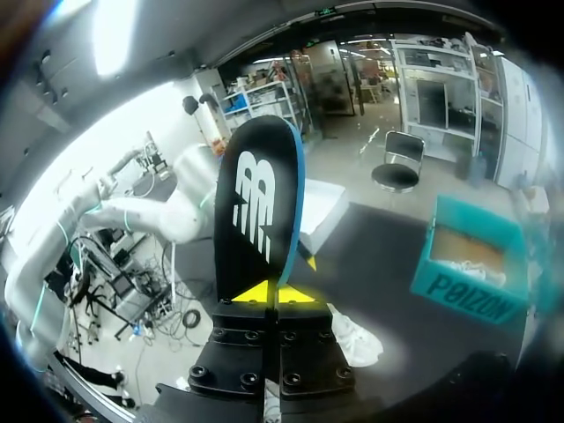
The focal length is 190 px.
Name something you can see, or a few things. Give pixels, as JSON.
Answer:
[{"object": "insole", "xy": [256, 206]}]

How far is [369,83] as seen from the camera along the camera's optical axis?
3.77 meters

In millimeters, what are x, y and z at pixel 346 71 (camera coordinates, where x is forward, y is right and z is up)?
(3678, 1901, 3824)

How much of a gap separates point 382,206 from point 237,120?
4153mm

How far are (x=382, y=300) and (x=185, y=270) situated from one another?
77.4 cm

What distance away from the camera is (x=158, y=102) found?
3.22m

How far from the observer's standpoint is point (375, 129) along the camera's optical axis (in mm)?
3283

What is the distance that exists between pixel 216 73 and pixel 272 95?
7.983 feet

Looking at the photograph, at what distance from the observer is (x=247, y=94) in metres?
3.52

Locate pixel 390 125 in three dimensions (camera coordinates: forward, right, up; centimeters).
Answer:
(326.3, 257.3, 197.6)

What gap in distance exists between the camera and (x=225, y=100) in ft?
13.72

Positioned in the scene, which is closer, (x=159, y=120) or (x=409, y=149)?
(x=409, y=149)

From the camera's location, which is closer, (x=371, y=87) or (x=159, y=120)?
(x=159, y=120)

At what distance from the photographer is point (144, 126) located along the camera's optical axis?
10.426 feet

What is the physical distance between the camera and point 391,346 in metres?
0.31

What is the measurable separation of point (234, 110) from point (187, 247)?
431.8 centimetres

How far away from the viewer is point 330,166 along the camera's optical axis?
260.6 centimetres

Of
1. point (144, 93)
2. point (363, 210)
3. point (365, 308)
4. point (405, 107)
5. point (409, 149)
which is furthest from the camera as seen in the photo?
point (144, 93)
